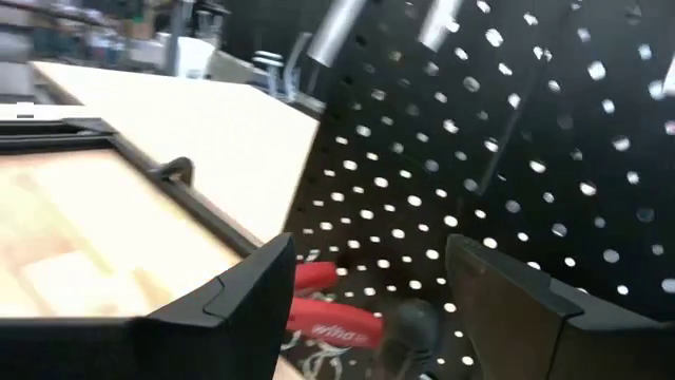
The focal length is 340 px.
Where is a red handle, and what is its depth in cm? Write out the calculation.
Pixel: (339, 323)
Opposite edges: (331, 343), (339, 304)
Apparent size = sqrt((339 - 331)**2 + (343 - 304)**2) = 40 px
Real size ~ 2.3 cm
Depth = focal length * real size / apparent size = 340 * 2.3 / 40 = 19.5 cm
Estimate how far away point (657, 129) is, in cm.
15.8
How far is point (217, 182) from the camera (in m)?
0.609
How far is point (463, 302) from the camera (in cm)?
9.4
